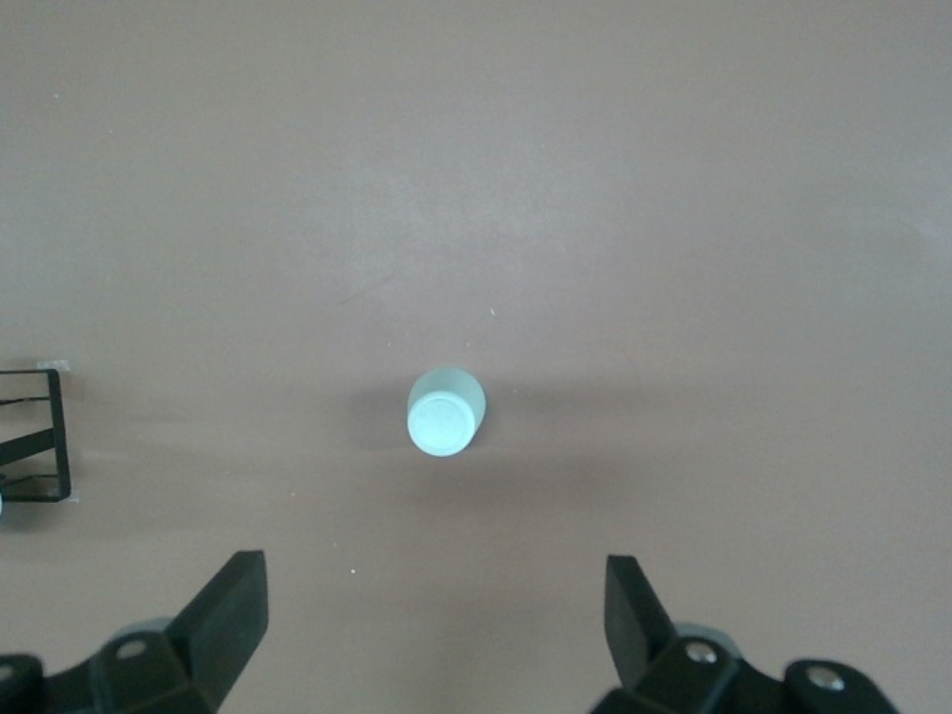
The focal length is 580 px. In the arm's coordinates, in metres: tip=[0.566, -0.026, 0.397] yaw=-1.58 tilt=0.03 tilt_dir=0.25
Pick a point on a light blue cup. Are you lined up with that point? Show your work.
Light blue cup: pixel (448, 397)
Spot straight below the gripper: (466, 394)
Gap right in the picture ≈ -0.015 m
Gap up in the picture ≈ 0.001 m
Picture right, in the arm's axes = (cos(yaw), sin(yaw)) = (cos(-1.58), sin(-1.58)) = (-0.009, -1.000)
Picture up, in the arm's axes = (-sin(yaw), cos(yaw)) = (1.000, -0.009)
Move = gap right × picture right + gap up × picture up = -0.015 × (-0.009, -1.000) + 0.001 × (1.000, -0.009) = (0.001, 0.015) m
Goal = tip + move = (0.566, -0.026) + (0.001, 0.015) = (0.567, -0.011) m
Distance to move = √(0.001² + 0.015²) = 0.015 m
Lined up (within 0.02 m)? 0.015 < 0.02, so yes
